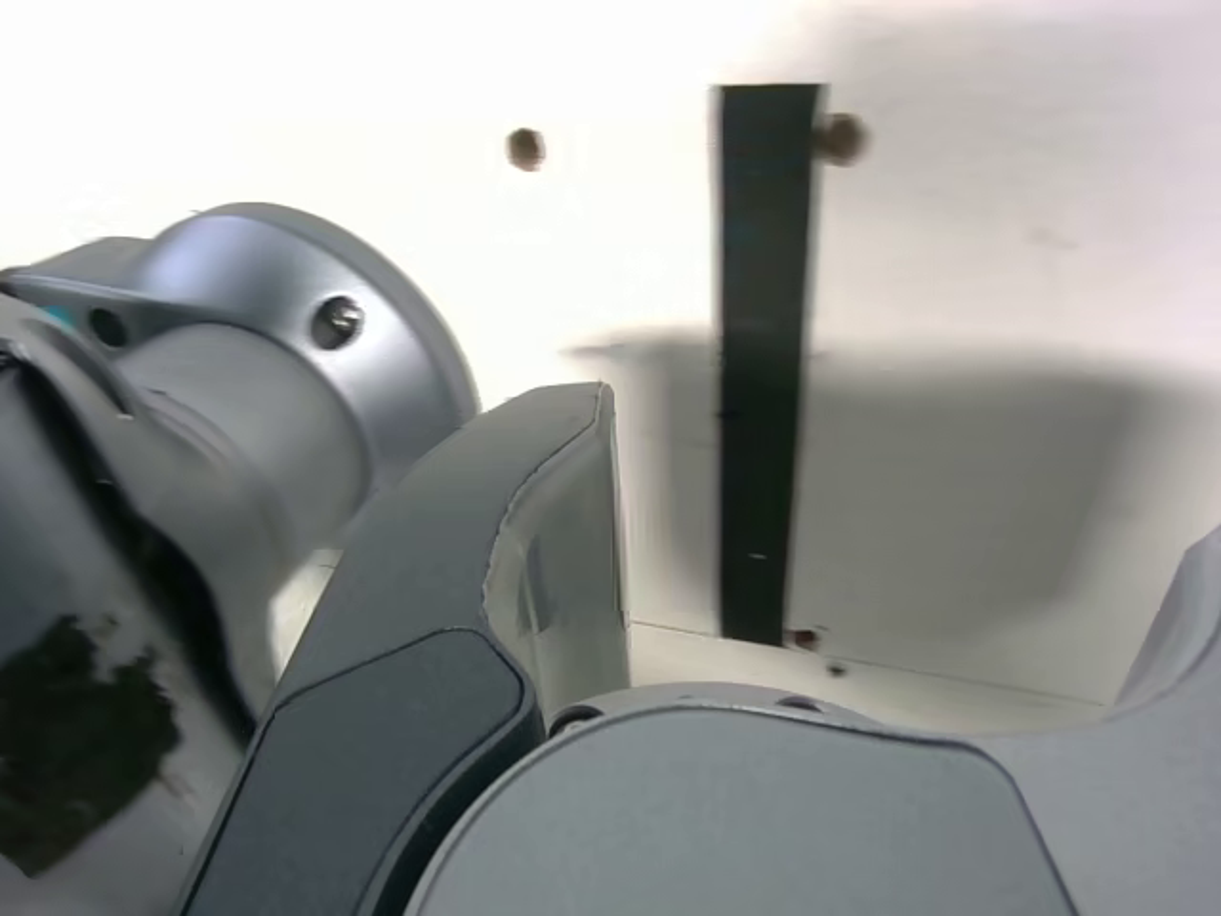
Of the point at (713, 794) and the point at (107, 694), the point at (713, 794) is higher.
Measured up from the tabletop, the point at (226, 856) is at 0.135m.
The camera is 0.154m above the tabletop.
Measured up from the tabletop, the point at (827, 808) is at 0.123m.
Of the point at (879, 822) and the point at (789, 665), the point at (879, 822) is higher.
